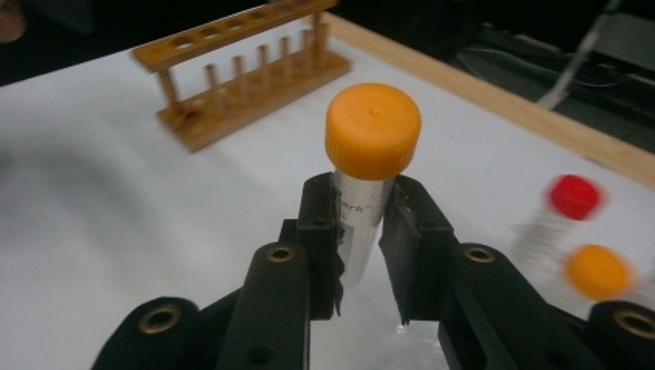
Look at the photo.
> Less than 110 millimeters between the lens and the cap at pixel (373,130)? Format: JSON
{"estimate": true}
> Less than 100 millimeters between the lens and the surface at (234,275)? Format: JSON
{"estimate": false}
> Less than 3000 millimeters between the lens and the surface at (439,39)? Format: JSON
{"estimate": true}
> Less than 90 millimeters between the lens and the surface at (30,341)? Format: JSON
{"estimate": false}
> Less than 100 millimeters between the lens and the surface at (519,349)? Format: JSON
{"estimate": true}
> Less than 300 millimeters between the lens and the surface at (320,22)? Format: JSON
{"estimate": false}
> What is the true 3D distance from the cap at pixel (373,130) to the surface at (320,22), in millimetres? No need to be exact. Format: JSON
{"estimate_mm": 398}
